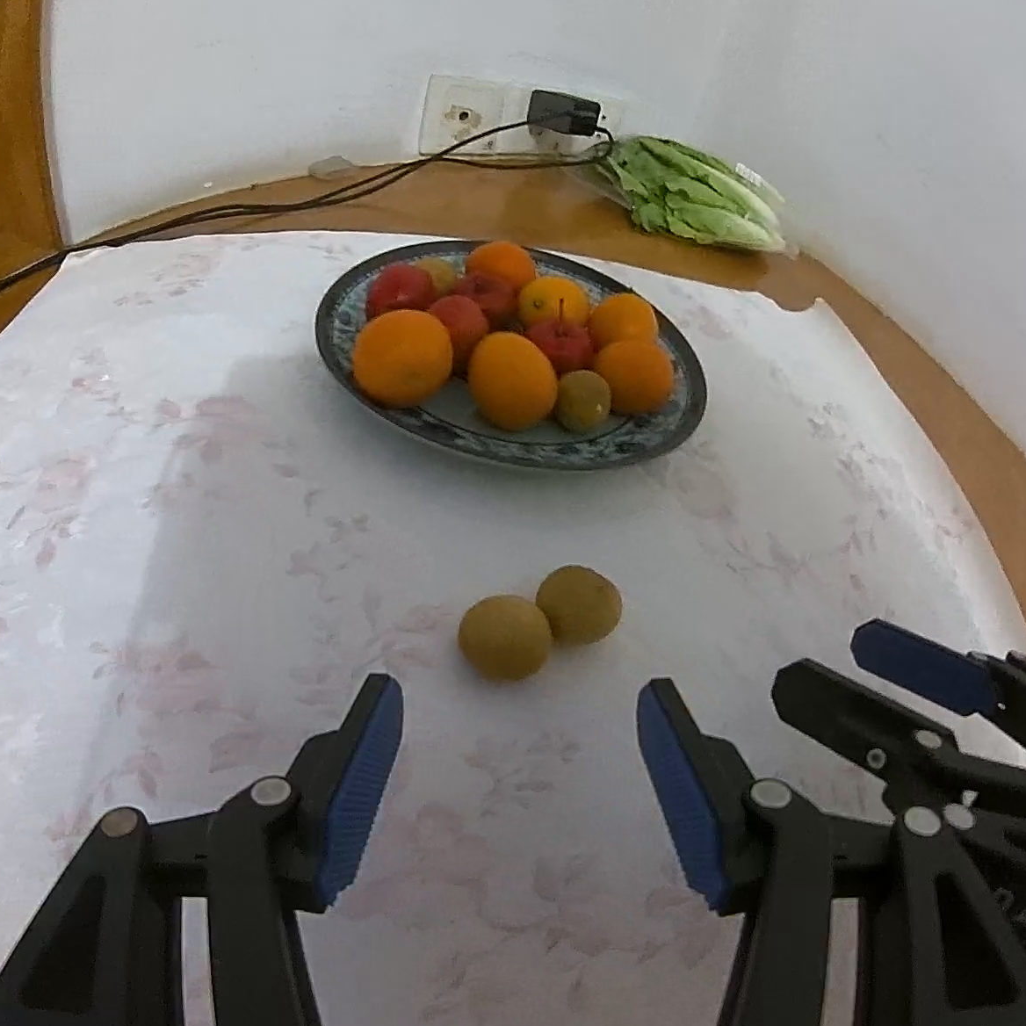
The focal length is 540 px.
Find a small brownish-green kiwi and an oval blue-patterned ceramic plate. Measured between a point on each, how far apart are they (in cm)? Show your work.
Small brownish-green kiwi: at (506, 637), depth ≈ 13.9 cm
Oval blue-patterned ceramic plate: at (448, 418), depth ≈ 19.6 cm
Gap in the image plane ≈ 7.5 cm
Depth gap = 19.6 − 13.9 = 5.7 cm
Distance = √(gap in the image plane² + depth gap²) = √(7.5² + 5.7²) = 9.4 cm
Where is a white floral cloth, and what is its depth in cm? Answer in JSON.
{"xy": [150, 549], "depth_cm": 14.5}
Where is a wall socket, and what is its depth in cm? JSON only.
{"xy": [462, 105], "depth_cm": 38.3}
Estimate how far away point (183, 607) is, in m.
0.138
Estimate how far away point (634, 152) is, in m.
0.396
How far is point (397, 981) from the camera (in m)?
0.098
